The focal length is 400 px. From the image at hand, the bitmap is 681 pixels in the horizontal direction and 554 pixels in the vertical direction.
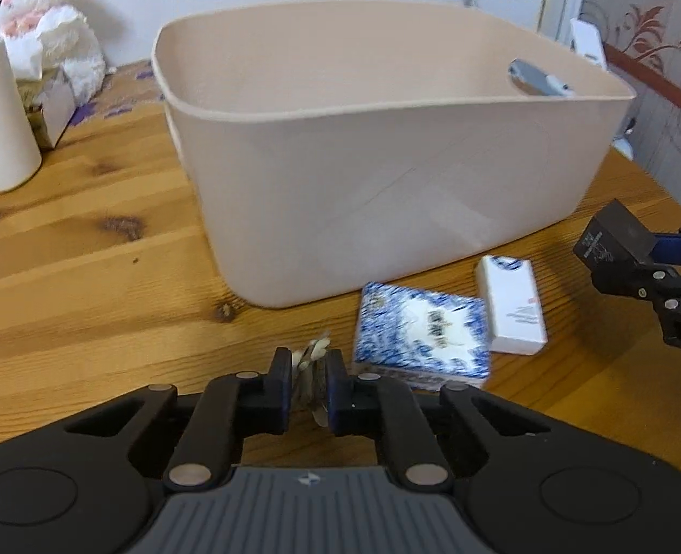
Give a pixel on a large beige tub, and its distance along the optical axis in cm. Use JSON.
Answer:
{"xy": [363, 178], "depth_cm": 14.8}

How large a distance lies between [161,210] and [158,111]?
17.4 centimetres

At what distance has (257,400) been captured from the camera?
9.8 cm

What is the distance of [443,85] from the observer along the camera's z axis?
0.349 m

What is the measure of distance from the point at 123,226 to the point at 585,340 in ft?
1.011

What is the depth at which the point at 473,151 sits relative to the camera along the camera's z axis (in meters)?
0.157

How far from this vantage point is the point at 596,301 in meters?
0.231

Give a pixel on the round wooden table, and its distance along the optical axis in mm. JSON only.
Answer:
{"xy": [55, 276], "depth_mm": 213}

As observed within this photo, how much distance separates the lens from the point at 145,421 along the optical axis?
0.238 ft

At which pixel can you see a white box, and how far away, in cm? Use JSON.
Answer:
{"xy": [514, 305], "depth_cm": 20.6}

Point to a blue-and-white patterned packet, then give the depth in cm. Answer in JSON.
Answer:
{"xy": [422, 335], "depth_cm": 18.1}

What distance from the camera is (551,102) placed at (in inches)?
5.94

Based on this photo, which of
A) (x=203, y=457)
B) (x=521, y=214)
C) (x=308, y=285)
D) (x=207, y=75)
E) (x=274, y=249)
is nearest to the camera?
(x=203, y=457)

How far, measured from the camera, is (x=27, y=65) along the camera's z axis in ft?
0.891

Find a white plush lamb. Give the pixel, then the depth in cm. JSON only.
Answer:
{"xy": [50, 27], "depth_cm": 29.0}

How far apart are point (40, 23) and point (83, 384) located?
409 millimetres

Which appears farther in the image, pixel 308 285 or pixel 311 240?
pixel 308 285

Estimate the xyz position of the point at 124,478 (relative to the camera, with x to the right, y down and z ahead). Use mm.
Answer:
(-35, 34, 54)

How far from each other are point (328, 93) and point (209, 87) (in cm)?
10.2

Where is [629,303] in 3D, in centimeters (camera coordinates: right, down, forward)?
(20.5, 2.1, 23.2)

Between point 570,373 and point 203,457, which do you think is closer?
point 203,457

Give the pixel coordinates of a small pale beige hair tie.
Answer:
(312,367)

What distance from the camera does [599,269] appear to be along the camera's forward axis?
7.78 inches
